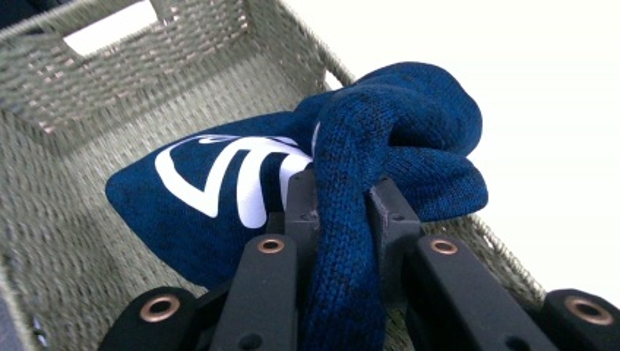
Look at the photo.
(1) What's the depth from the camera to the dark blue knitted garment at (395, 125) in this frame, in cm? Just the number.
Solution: 10.0
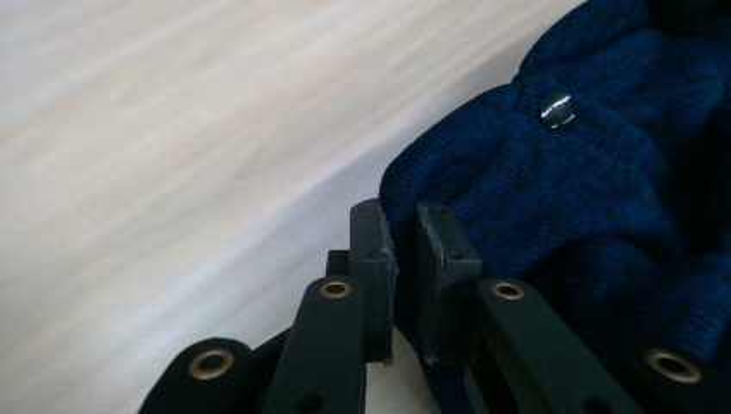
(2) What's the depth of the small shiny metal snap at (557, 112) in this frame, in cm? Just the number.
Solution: 10.8
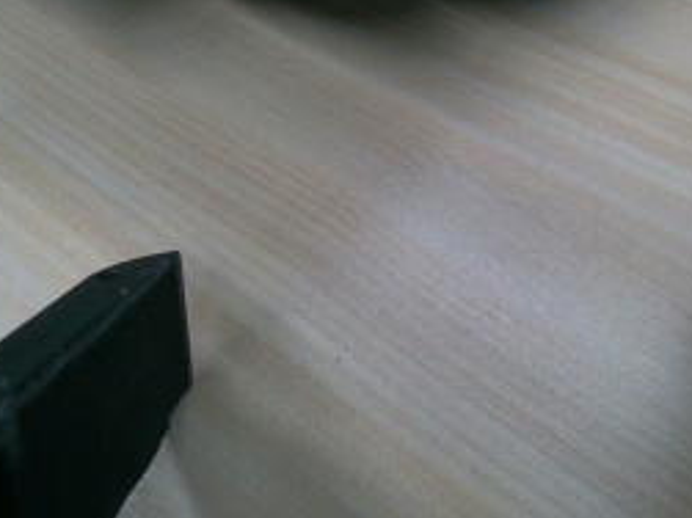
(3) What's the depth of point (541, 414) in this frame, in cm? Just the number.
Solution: 9.5
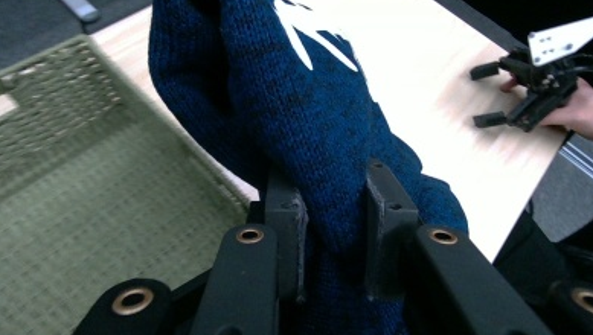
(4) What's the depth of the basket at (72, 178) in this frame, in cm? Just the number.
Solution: 37.3
